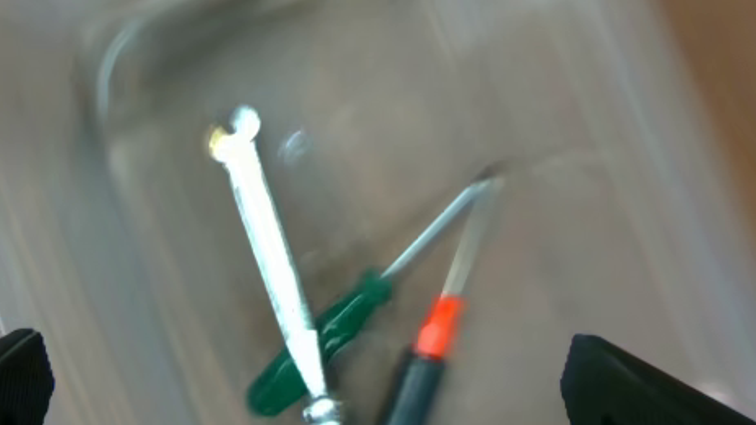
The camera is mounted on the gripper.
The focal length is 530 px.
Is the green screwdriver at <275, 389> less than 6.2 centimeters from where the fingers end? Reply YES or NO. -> NO
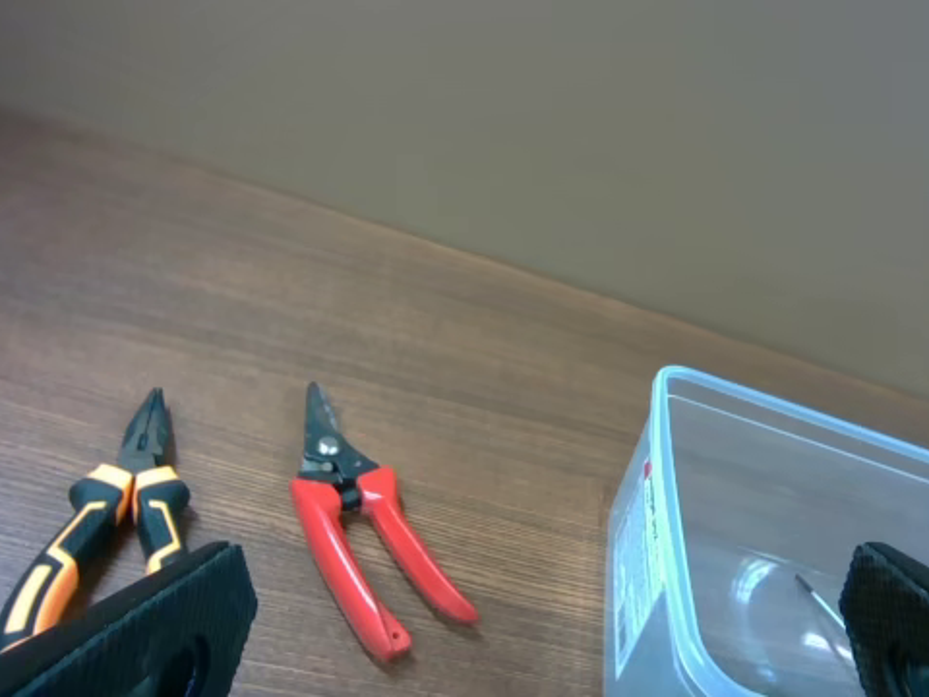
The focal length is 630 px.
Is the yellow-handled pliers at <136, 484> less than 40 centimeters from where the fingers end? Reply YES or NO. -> YES
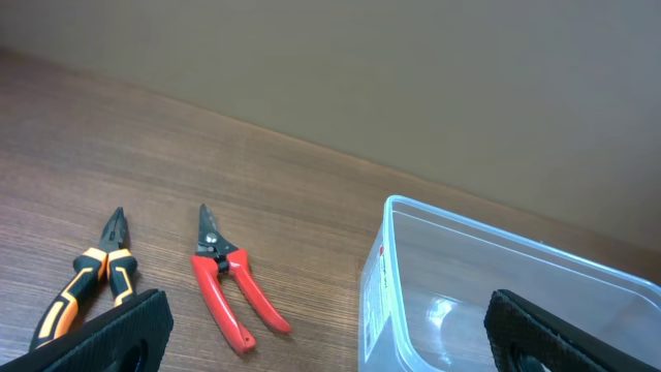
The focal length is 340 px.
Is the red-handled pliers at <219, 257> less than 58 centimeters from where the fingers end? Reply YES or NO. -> YES
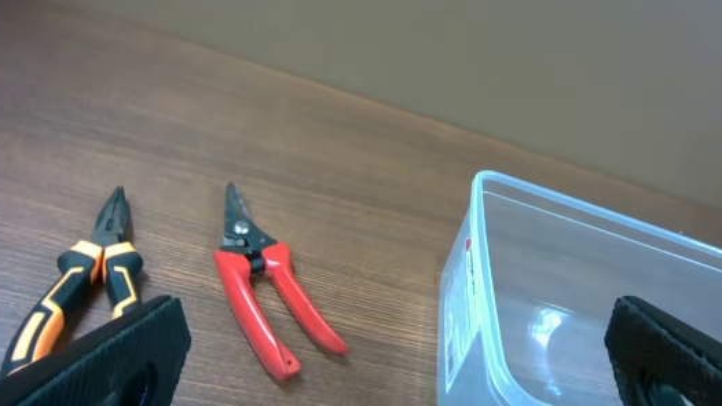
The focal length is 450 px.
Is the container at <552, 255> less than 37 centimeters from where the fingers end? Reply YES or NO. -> YES
